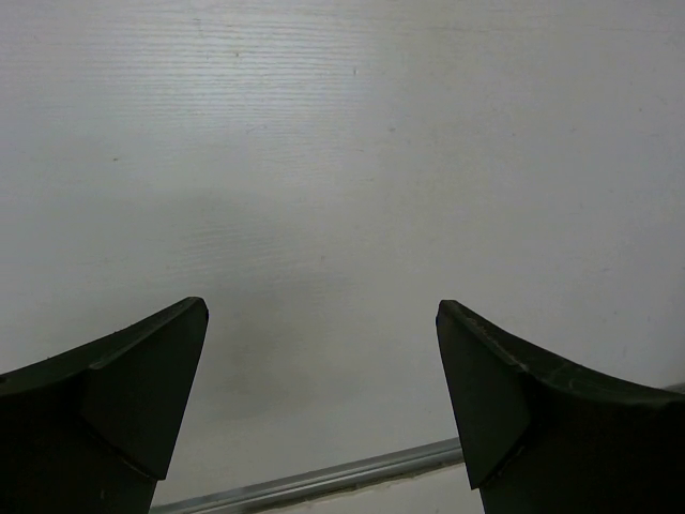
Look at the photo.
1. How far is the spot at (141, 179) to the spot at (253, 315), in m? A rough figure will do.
~0.13 m
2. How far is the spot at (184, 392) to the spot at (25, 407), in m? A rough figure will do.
~0.07 m
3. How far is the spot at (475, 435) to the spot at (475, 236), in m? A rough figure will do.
~0.30 m
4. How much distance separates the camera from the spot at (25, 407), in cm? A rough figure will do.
6 cm from the camera.
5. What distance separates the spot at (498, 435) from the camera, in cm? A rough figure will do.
The depth is 9 cm.
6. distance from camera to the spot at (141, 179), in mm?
Depth: 306 mm.
